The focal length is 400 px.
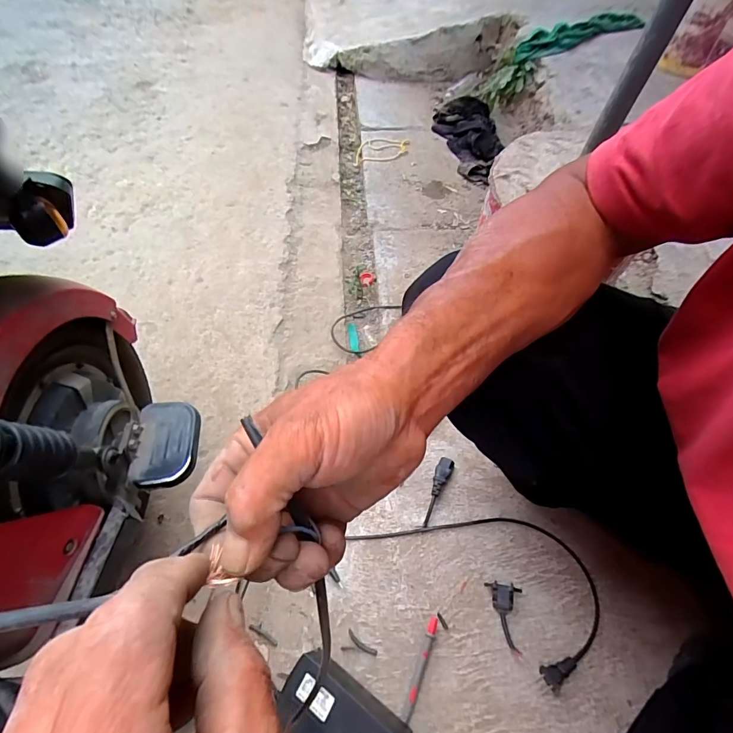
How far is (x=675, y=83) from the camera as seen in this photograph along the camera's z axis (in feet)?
4.019

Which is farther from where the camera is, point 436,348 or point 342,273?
point 342,273

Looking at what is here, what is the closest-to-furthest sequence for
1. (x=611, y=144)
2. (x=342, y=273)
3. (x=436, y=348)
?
(x=436, y=348) → (x=611, y=144) → (x=342, y=273)

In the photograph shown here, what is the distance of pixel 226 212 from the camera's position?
1128mm

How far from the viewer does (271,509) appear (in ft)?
0.515

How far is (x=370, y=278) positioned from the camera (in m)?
1.012

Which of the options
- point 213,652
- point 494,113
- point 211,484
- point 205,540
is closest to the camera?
point 213,652

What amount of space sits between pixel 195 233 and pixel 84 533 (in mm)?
867

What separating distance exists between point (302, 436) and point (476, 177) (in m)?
1.343

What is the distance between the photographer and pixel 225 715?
4.72 inches

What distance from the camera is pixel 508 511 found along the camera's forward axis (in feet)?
1.949

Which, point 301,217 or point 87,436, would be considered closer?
point 87,436

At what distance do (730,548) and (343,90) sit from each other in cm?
194.0

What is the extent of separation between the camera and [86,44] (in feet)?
5.713

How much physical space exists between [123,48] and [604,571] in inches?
97.45

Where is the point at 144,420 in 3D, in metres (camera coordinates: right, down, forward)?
(-0.277, 0.067, 0.498)

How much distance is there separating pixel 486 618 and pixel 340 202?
1096mm

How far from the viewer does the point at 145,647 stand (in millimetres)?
105

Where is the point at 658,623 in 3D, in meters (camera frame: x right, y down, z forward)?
(0.362, 0.319, 0.496)

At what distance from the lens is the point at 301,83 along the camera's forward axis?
165.1 cm

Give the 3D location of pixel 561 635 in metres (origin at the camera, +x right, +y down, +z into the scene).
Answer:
(0.245, 0.338, 0.503)

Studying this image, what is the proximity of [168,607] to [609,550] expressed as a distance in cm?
61.1

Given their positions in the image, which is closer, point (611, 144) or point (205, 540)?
point (205, 540)
